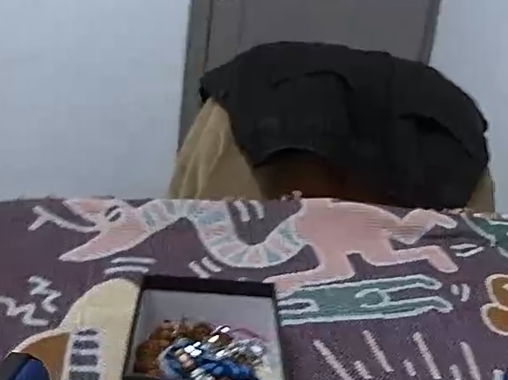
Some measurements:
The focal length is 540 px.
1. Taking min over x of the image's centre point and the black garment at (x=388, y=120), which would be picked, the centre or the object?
the centre
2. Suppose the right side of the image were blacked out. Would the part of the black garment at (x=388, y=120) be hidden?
yes
